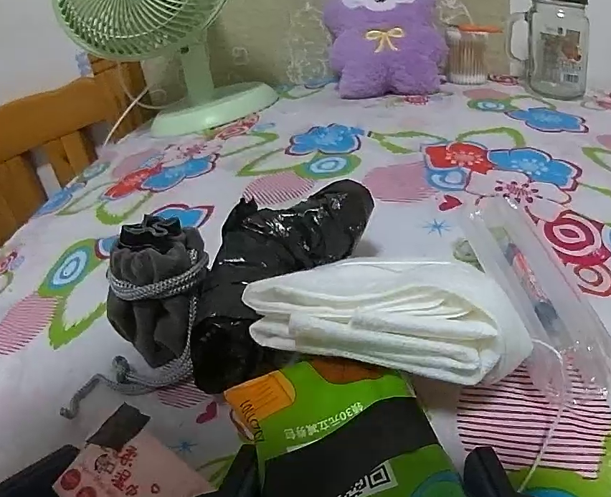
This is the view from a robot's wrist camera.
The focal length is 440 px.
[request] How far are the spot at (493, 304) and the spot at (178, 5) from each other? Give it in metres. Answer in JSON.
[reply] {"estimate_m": 0.45}
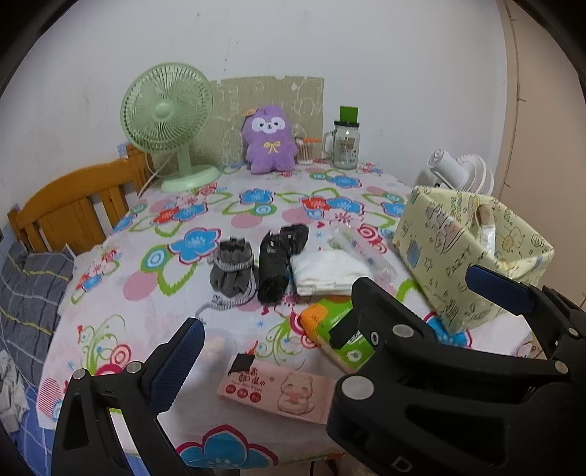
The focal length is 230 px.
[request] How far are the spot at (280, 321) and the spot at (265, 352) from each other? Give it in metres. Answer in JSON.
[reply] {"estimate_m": 0.04}
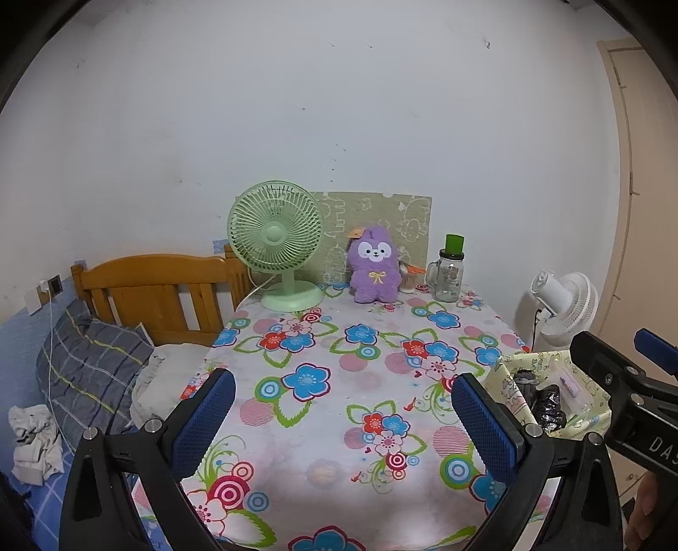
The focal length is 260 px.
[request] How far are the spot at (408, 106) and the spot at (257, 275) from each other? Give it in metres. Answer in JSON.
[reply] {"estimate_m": 0.71}
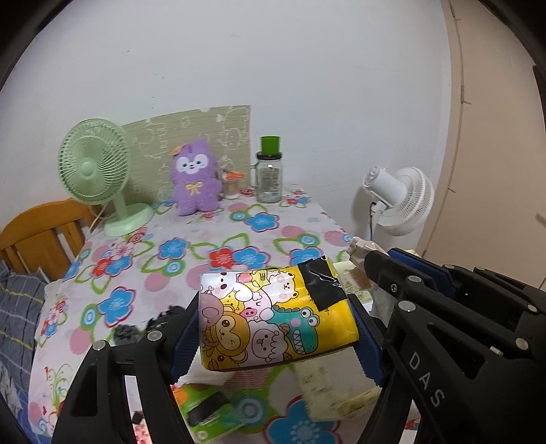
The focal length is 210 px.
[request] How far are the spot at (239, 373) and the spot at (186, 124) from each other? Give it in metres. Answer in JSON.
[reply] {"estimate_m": 0.64}
